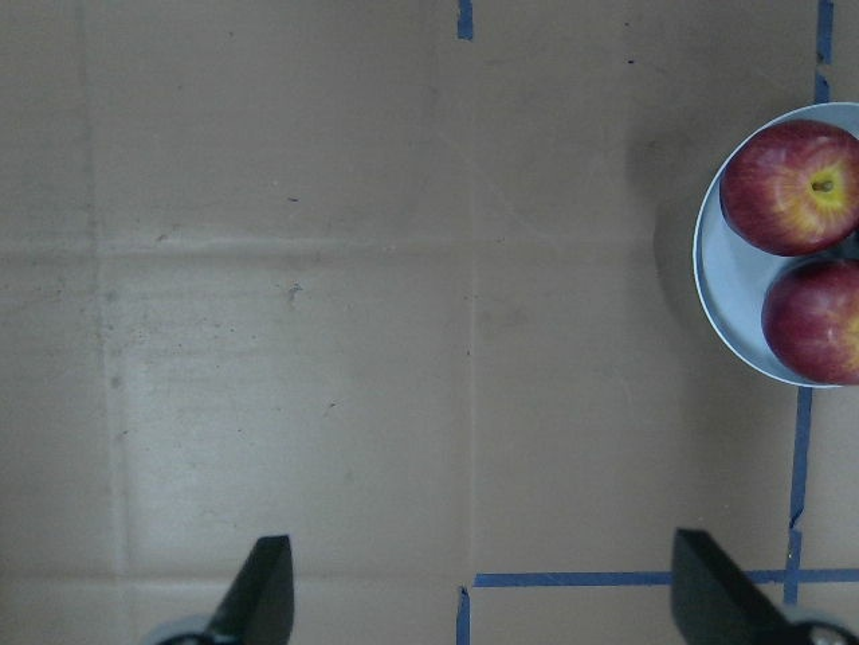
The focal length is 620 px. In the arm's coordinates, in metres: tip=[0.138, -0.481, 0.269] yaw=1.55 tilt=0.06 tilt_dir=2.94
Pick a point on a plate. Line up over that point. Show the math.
Plate: pixel (718, 282)
Where the gripper would land: (449, 390)
Gap right in the picture ≈ 0.181 m
Gap up in the picture ≈ 0.070 m
Picture right, in the arm's axes = (cos(yaw), sin(yaw)) = (cos(1.55), sin(1.55)) = (0.021, 1.000)
Picture up, in the arm's axes = (-sin(yaw), cos(yaw)) = (-1.000, 0.021)
Move = gap right × picture right + gap up × picture up = 0.181 × (0.021, 1.000) + 0.070 × (-1.000, 0.021) = (-0.066, 0.182) m
New position = tip + move = (0.138, -0.481) + (-0.066, 0.182) = (0.072, -0.299) m
Length of the move = √((-0.066)² + 0.182²) = 0.194 m
Already lined up (within 0.02 m)? 0.194 ≥ 0.02, so no
